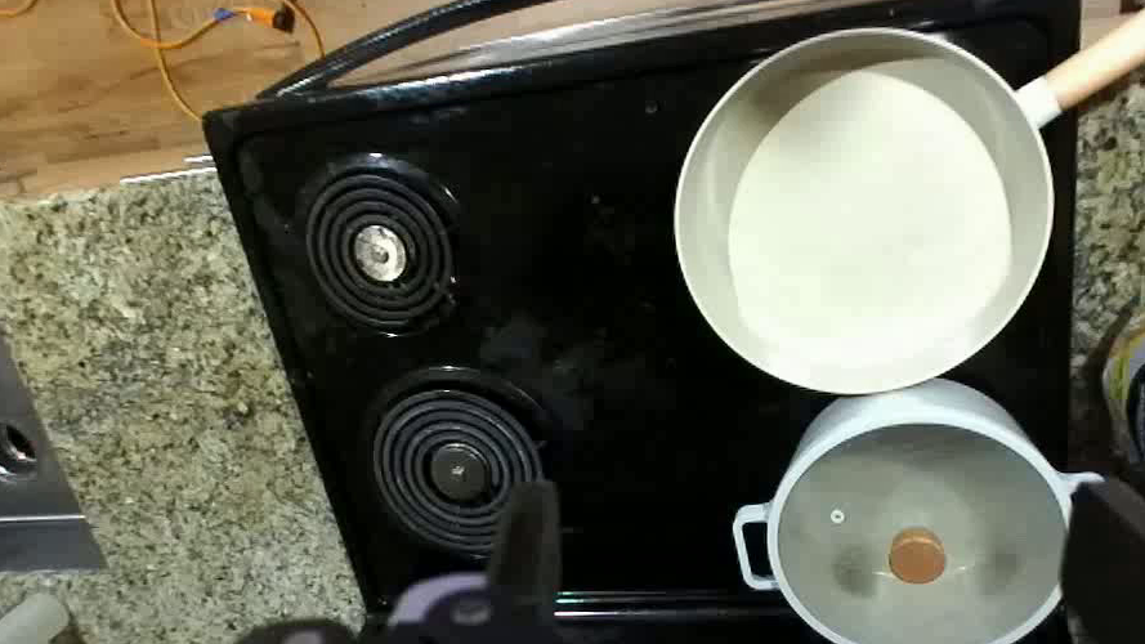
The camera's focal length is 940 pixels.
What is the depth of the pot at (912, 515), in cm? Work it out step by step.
True size ~ 25.9 cm
Edge pixels: (800, 441), (1044, 619)
Apparent size = sqrt((1044 - 800)**2 + (619 - 441)**2) = 302 px
Distance from the camera = focal length * true size / apparent size = 940 * 25.9 / 302 = 80.6 cm
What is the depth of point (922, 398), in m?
0.77
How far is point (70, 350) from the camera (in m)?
1.08
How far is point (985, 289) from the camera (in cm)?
78.0
